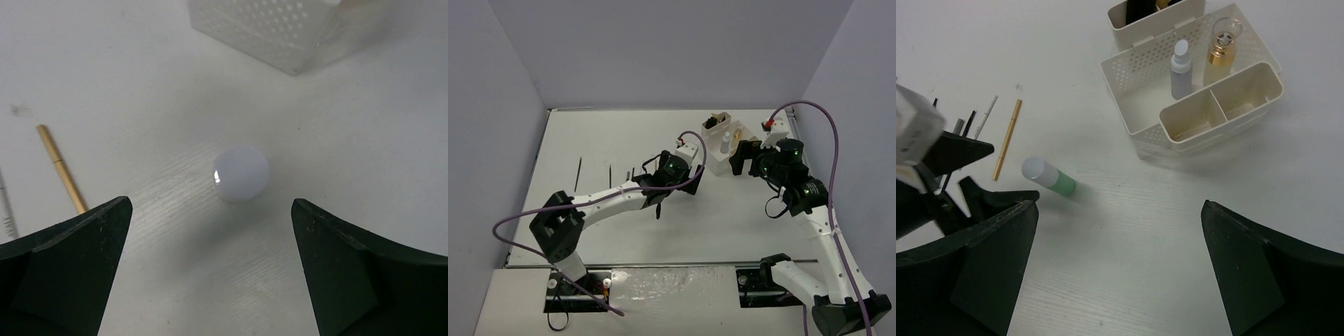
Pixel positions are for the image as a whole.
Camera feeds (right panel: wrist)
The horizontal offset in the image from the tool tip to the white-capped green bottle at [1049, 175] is 3.4 in left.
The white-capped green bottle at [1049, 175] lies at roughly 13.7 in from the camera.
